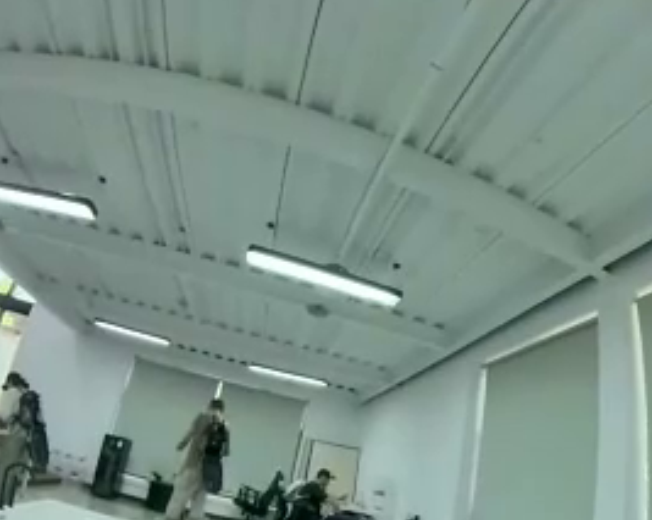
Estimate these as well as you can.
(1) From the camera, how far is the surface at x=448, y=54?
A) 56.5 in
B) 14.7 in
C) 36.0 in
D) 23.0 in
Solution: A)
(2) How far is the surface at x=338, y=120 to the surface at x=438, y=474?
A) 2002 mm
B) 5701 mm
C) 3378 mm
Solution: C)
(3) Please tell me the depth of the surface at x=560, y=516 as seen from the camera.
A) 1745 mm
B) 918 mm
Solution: A)
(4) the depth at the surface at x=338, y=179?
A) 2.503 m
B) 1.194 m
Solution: A)
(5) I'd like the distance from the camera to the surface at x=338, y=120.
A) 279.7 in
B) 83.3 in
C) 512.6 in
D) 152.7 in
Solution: B)
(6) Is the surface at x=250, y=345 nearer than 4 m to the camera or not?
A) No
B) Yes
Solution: A)
